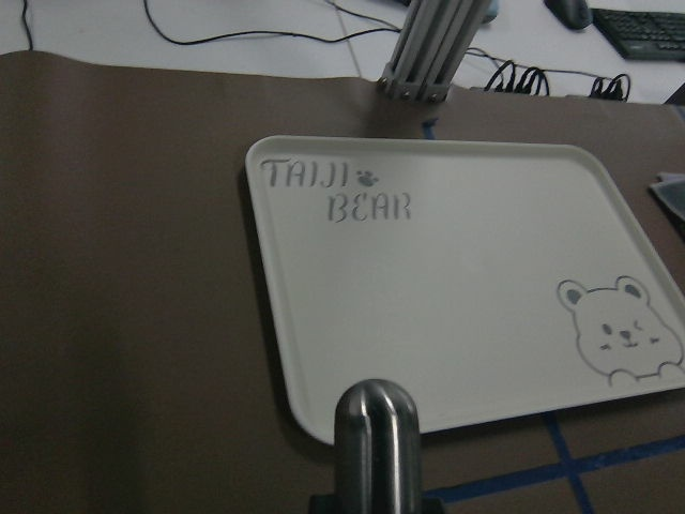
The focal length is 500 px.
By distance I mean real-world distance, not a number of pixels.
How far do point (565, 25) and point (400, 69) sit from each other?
2.034 feet

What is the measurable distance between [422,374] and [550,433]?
0.343ft

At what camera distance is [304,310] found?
365 millimetres

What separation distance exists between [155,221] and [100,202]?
42 mm

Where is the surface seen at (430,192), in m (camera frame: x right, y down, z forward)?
(0.081, -0.062, 0.460)

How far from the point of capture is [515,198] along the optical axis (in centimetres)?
48.4

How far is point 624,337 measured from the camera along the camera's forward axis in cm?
42.8

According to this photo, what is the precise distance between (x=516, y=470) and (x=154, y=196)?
330 mm

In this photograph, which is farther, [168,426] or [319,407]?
[319,407]

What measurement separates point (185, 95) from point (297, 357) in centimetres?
26.0

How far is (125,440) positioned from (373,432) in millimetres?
216

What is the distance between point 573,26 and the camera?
3.047 feet

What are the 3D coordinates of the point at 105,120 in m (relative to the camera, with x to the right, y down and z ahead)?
(-0.195, -0.114, 0.408)

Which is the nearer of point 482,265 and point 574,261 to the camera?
point 482,265

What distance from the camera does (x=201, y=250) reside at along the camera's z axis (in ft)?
1.211

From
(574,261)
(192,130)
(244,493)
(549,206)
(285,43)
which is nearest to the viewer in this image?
(244,493)

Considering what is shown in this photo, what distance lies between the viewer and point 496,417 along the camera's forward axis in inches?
13.80

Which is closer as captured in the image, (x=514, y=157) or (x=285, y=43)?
(x=514, y=157)

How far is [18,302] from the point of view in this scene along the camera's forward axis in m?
0.316

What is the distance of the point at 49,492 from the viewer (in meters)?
0.269

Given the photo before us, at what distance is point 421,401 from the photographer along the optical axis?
352 millimetres

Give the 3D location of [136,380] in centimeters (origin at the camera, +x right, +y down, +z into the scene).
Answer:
(-12.9, 7.5, 31.0)

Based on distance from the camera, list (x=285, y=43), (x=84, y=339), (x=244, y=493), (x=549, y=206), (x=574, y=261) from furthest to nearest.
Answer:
1. (x=285, y=43)
2. (x=549, y=206)
3. (x=574, y=261)
4. (x=84, y=339)
5. (x=244, y=493)
